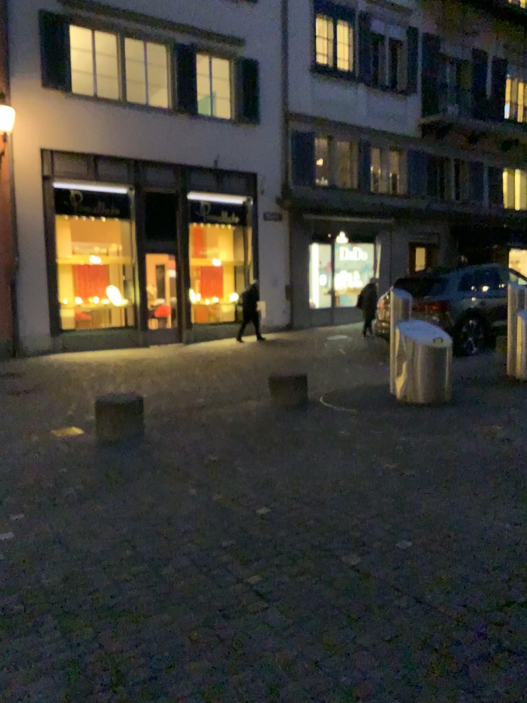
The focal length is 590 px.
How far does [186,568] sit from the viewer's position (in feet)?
9.59

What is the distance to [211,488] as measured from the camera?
163 inches

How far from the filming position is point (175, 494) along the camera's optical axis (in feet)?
13.3

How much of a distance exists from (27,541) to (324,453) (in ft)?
7.87

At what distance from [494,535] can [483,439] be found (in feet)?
6.50

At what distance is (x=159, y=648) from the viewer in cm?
226

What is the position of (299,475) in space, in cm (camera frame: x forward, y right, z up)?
(435, 27, -97)

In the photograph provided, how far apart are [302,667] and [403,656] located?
38cm

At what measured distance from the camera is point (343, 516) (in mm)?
3508

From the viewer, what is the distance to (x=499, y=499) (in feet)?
11.8

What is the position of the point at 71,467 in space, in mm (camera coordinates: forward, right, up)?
(4793, -1557, -1003)

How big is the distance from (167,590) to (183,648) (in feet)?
1.56

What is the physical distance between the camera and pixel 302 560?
296cm

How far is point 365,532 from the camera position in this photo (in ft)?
10.7

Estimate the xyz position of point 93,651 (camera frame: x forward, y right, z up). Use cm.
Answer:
(226, -65, -118)

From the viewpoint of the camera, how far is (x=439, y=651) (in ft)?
7.15
